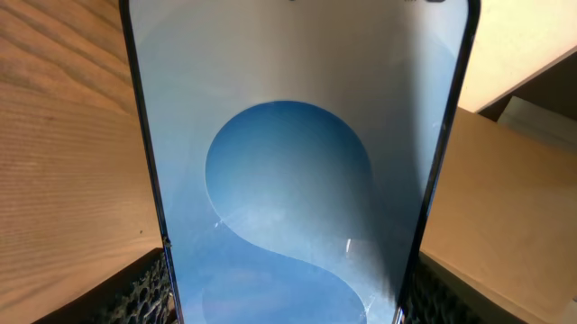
shallower of the spot at <203, 151> and the spot at <561, 310> = spot at <203, 151>
sensor-to-spot at <227, 133> distance (metres) = 0.075
depth reading for the spot at <127, 69> (metres) = 0.233
lens-to-spot at <50, 97> distance (metres) = 0.194
the spot at <105, 145> depth (from camera) (metres) = 0.251
lens-to-spot at <179, 236> distance (metres) = 0.085
the spot at <179, 236> distance from the spot at <203, 151> (metres) = 0.028
